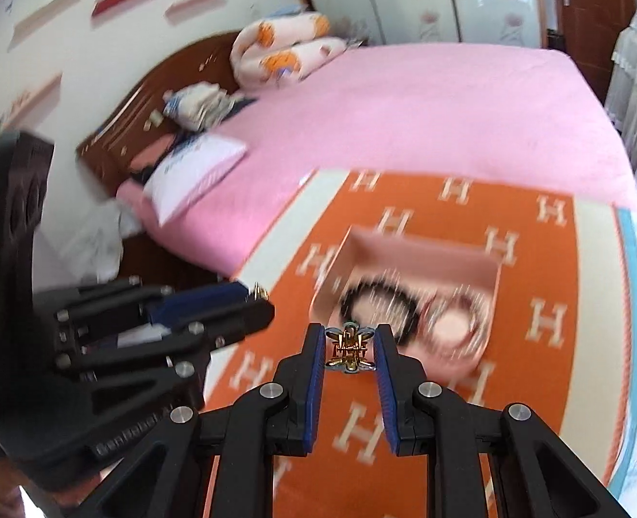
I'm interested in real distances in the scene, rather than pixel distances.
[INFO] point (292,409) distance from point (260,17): 267 cm
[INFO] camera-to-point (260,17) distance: 178 cm
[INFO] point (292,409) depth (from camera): 8 cm
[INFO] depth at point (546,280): 26 cm
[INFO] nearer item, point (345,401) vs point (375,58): point (345,401)
